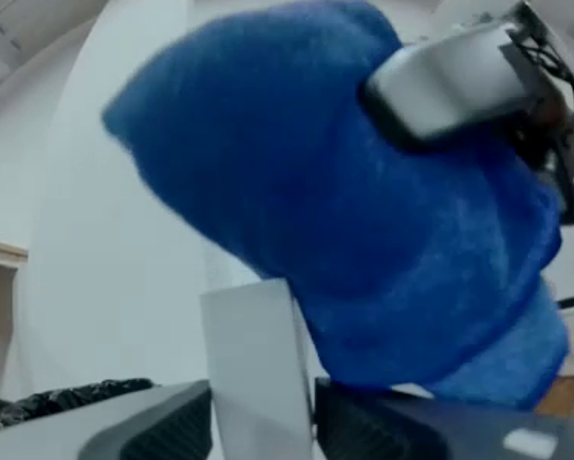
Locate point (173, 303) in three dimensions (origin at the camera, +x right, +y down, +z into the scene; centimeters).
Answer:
(-20.2, 12.9, 36.9)

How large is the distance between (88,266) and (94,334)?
148 millimetres

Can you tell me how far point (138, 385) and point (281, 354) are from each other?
0.38 m

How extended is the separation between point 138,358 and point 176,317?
113mm

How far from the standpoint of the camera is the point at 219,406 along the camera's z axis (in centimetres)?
7.6

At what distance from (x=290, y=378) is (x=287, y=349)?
12 millimetres

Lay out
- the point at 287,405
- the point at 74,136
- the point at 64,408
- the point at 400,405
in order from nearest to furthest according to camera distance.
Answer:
1. the point at 400,405
2. the point at 287,405
3. the point at 64,408
4. the point at 74,136

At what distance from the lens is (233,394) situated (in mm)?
78

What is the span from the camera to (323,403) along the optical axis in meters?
0.08

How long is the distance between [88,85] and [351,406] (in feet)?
3.41

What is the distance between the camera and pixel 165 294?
374 mm

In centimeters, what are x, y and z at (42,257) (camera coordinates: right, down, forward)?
(-59.5, 4.3, 38.8)

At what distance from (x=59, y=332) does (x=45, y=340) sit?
0.06 meters

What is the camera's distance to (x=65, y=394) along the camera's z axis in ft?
0.72

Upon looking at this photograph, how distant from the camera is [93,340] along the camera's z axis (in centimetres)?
33.1

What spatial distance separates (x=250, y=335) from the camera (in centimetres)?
8.6

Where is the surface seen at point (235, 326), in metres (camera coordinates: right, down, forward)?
(-0.020, 0.039, 0.086)

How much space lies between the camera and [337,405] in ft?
0.23

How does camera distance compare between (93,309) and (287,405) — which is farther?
(93,309)

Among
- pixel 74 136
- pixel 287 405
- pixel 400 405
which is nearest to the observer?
pixel 400 405

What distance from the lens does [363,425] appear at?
5.6 cm

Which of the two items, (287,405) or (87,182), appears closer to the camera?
(287,405)

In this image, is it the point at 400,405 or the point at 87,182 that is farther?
the point at 87,182
